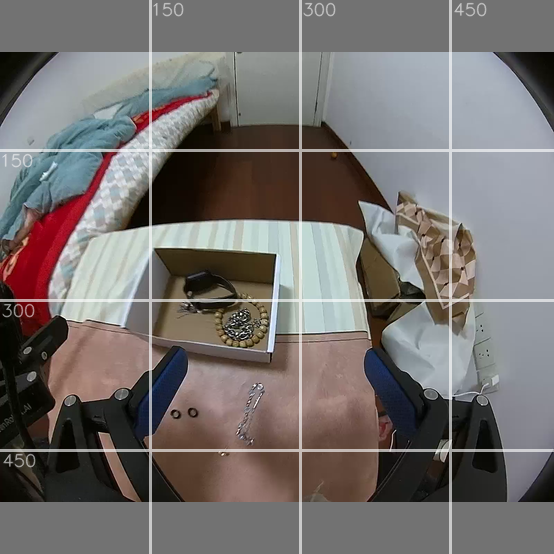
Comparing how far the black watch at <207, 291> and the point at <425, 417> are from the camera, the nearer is the point at <425, 417>.
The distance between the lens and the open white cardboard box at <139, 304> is 235 mm.
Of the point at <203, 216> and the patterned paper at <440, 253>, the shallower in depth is the patterned paper at <440, 253>.
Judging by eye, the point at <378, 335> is 730 mm from the camera.
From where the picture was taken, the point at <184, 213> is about 1029 mm away.
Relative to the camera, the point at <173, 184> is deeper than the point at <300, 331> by 884 mm.
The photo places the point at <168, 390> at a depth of 79 mm.
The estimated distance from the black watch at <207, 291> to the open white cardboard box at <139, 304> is 105 mm.
